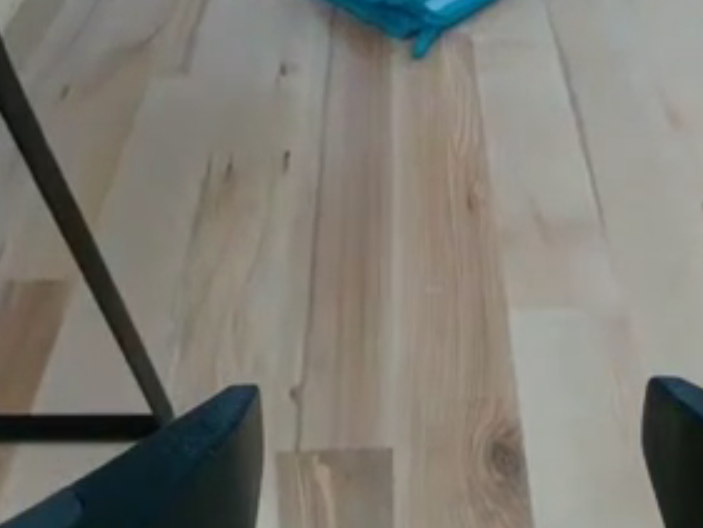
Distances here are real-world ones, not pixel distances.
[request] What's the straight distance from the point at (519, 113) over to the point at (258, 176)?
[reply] 131mm
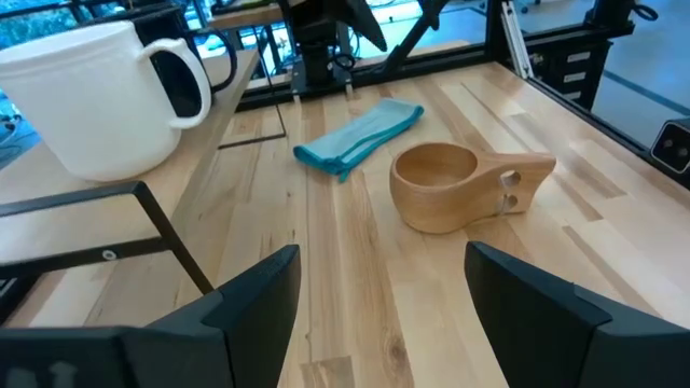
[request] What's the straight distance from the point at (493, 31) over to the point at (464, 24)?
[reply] 3493mm
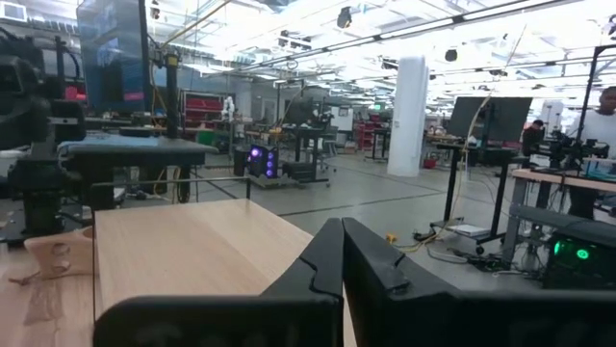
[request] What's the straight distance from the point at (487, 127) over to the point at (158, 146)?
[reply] 2694mm
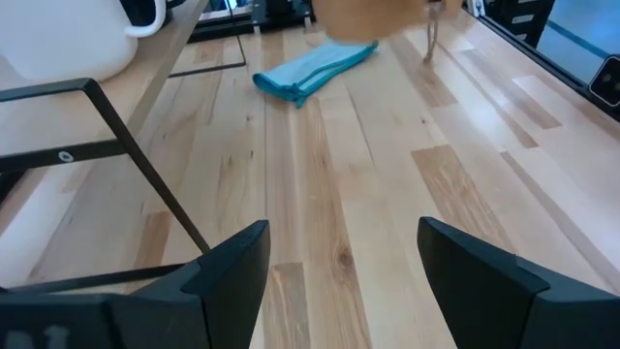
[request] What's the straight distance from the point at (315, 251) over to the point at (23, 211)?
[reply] 351mm
